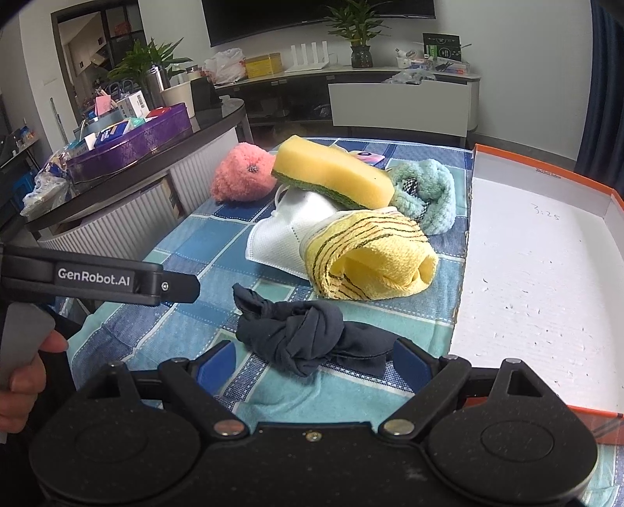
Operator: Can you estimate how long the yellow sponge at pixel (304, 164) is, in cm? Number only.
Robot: 10.0
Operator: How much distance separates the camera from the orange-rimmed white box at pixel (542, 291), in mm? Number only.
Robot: 189
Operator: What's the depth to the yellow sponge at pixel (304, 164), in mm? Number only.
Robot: 222
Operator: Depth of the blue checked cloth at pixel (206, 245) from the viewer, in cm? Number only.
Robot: 30.0
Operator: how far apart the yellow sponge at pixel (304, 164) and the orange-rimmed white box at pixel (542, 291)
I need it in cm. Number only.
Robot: 22.7
